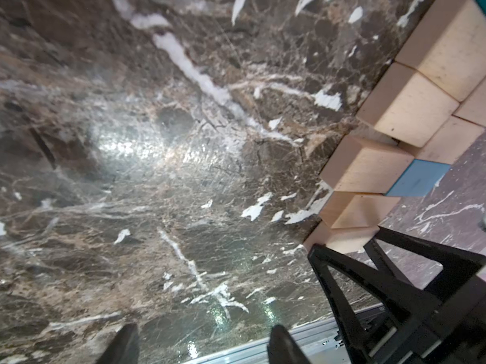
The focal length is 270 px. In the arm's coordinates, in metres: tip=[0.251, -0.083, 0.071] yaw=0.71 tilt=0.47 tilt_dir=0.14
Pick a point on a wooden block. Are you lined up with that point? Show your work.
Wooden block: pixel (410, 106)
Spot straight below the gripper: (156, 216)
Error right in the picture ≈ 0.135 m
Error up in the picture ≈ 0.038 m
Picture right, in the arm's axes = (cos(yaw), sin(yaw)) = (cos(0.71), sin(0.71)) = (0.758, 0.652)
Picture up, in the arm's axes = (-sin(yaw), cos(yaw)) = (-0.652, 0.758)
Move = error right * picture right + error up * picture up = 0.135 * (0.758, 0.652) + 0.038 * (-0.652, 0.758) = (0.078, 0.117) m
Target = tip + move = (0.251, -0.083) + (0.078, 0.117) = (0.329, 0.034) m
Distance to move = sqrt(0.078^2 + 0.117^2) = 0.141 m
Lined up (within 0.02 m)? 0.141 >= 0.02, so no
